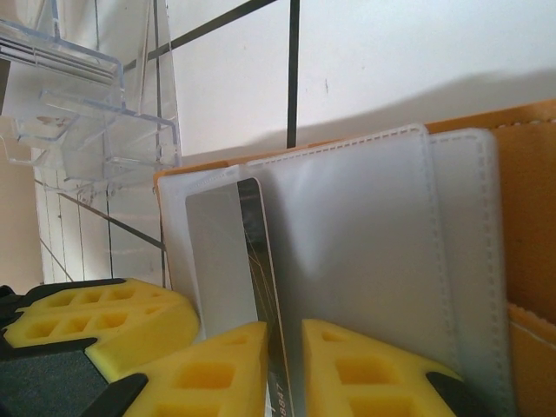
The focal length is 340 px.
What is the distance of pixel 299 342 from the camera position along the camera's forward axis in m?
0.093

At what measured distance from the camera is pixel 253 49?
0.374 ft

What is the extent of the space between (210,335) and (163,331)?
0.057ft

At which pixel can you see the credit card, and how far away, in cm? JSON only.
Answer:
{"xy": [216, 253], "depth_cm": 11.7}

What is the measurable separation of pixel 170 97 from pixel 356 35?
0.346ft

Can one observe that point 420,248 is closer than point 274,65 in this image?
Yes

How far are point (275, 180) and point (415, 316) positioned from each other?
48 millimetres

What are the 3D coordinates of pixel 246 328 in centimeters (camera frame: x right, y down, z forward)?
(-0.8, 2.8, 8.4)

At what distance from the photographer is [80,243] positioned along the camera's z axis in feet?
1.132

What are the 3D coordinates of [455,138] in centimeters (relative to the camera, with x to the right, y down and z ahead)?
(3.3, -1.4, 6.4)

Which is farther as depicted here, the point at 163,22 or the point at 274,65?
the point at 163,22

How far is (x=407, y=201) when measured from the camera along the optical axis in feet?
0.231

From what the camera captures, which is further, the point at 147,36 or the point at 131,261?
the point at 131,261

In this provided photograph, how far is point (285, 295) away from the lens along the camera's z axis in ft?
0.315

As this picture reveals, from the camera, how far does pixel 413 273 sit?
0.228 ft

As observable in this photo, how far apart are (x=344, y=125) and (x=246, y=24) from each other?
5.6cm

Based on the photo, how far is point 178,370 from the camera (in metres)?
0.067

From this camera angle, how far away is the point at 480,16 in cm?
6.4
